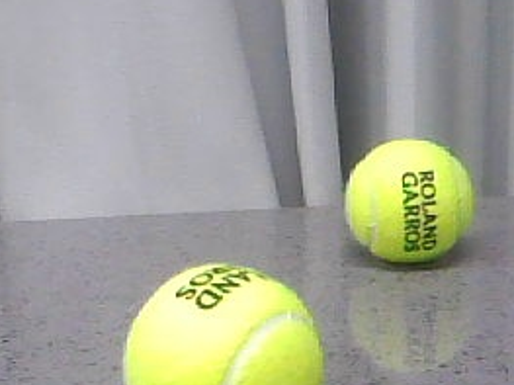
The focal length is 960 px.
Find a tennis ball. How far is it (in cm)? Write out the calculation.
Location: (223, 348)
Opposite edges: (123, 377), (317, 333)
Size in the image = √((317 - 123)² + (377 - 333)²) = 199 px
Real size ≈ 6.7 cm
Depth = focal length · real size / size in the image = 960 · 6.7 / 199 = 32.3 cm
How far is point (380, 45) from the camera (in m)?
0.644
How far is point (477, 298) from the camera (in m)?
0.469
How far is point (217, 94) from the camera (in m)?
0.633
